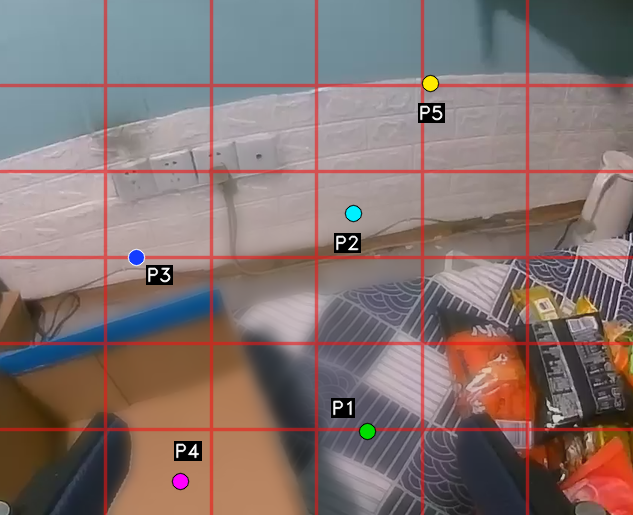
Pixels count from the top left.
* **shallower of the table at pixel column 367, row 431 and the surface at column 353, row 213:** the table at pixel column 367, row 431
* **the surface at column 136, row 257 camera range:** 987 mm
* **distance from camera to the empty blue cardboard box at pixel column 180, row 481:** 347 mm
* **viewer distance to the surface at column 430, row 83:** 854 mm
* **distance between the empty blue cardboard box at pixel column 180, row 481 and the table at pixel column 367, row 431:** 166 mm
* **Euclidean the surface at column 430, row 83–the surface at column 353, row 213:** 339 mm
